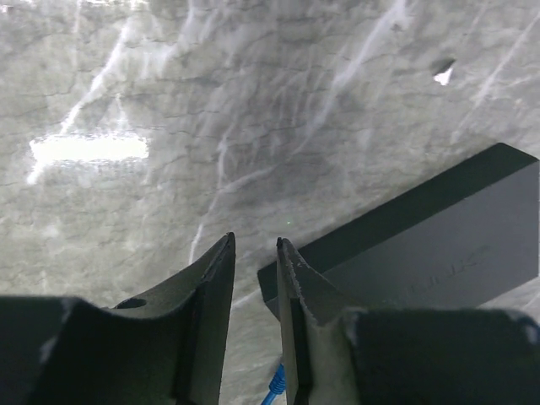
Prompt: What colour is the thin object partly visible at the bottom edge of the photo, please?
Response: Bright blue

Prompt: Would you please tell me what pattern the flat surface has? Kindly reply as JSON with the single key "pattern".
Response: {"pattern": "marble-like veins"}

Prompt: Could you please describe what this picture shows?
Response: A black two-fingered gripper is held over a grey, veined surface, with a dark rectangular block on the right and part of a thin blue item near the bottom.

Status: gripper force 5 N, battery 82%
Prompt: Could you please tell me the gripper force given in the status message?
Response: The gripper force is 5 N.

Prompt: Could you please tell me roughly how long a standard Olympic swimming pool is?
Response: A standard Olympic swimming pool is 50 metres long.

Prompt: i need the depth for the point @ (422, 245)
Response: 18 centimeters

